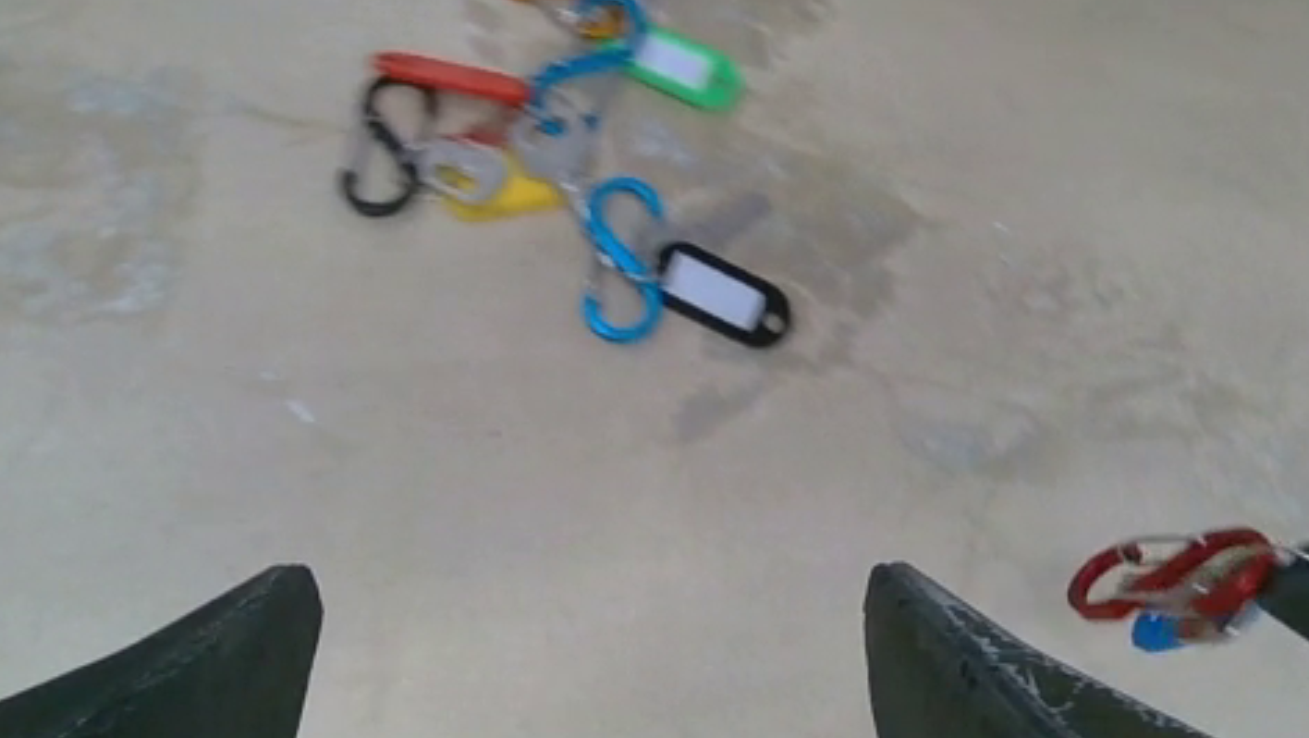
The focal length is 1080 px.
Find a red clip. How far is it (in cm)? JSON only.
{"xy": [409, 67], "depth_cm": 32.2}
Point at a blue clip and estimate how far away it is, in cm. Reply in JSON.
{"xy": [614, 253], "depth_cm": 32.4}
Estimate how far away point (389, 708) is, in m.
0.28
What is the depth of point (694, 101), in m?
0.35
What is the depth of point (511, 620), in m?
0.30
